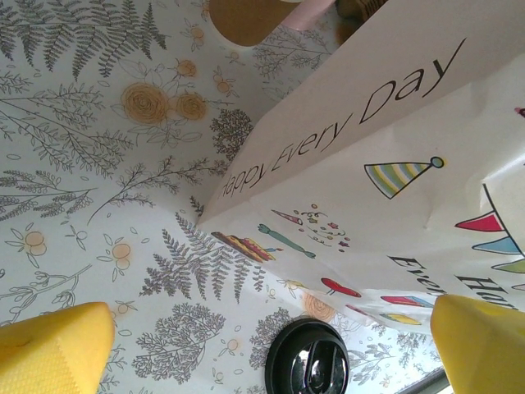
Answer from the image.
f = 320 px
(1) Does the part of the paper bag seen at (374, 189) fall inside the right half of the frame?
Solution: Yes.
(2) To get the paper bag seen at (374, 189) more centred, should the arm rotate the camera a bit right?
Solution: Yes.
